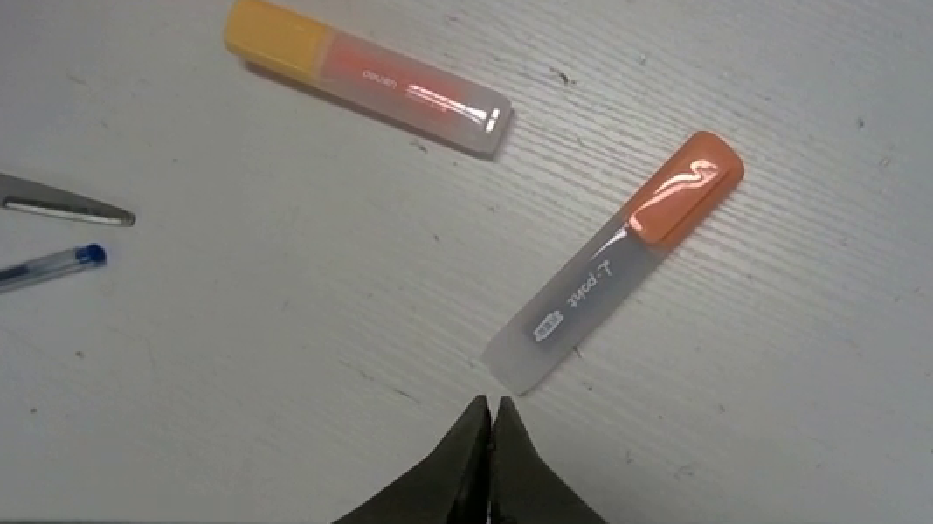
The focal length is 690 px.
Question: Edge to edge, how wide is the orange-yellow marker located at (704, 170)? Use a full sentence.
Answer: To fit around the orange-yellow marker located at (704, 170), the fingers should spread 23 mm.

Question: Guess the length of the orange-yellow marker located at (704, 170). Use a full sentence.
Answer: The maximum extent of the orange-yellow marker located at (704, 170) is roughly 118 mm.

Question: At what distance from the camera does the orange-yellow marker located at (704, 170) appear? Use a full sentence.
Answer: The depth of the orange-yellow marker located at (704, 170) is 237 mm.

